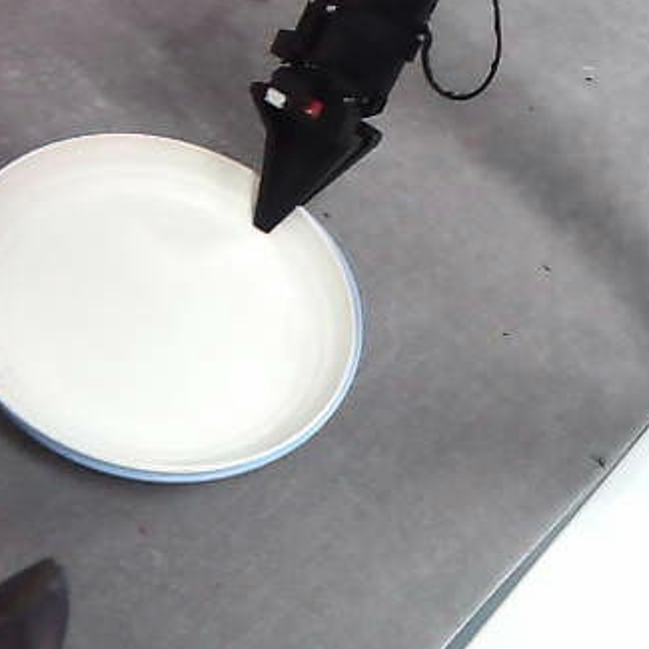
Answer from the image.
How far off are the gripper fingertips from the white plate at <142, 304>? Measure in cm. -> 42.9cm.
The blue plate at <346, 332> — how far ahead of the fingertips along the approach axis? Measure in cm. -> 41.4cm.
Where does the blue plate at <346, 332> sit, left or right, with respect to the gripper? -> Left.
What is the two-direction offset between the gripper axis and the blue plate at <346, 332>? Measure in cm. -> 3.8cm left, 10.4cm down.
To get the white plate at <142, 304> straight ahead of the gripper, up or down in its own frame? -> Down.
